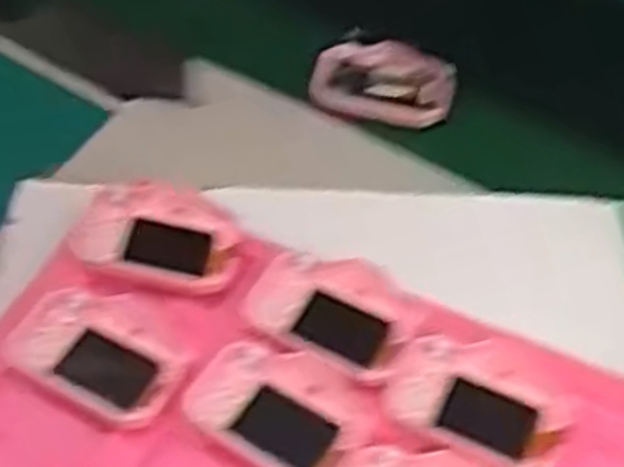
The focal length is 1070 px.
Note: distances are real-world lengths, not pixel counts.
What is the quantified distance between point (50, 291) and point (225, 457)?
0.415ft

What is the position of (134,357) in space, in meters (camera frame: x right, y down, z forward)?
(-0.088, 0.061, 0.526)

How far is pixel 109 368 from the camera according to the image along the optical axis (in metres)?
0.52

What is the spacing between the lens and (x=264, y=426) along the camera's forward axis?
51.1cm

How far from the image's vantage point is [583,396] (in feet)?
1.72

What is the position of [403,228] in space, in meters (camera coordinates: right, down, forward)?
(0.053, -0.003, 0.626)

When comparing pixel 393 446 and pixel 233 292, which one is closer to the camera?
pixel 393 446

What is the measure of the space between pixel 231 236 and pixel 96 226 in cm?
7.3

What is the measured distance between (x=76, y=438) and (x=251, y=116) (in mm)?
243

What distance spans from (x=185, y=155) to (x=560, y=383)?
261 millimetres

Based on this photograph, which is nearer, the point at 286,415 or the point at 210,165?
the point at 286,415

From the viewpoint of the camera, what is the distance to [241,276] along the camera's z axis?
1.803 ft

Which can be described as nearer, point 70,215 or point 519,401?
point 519,401

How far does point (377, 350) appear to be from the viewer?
0.53m

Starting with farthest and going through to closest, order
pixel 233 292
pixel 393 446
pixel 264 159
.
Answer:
pixel 264 159 > pixel 233 292 > pixel 393 446

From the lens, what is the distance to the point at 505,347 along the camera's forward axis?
0.53 m

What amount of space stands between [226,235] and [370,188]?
0.331 ft

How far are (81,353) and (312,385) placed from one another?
11.5 centimetres

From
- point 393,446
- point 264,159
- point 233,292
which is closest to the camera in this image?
point 393,446

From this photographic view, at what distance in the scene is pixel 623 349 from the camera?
23.84 inches

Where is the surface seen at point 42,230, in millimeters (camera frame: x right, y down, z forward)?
(-149, -2, 586)

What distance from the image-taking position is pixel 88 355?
52.5 cm

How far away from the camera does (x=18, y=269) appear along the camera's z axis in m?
0.56
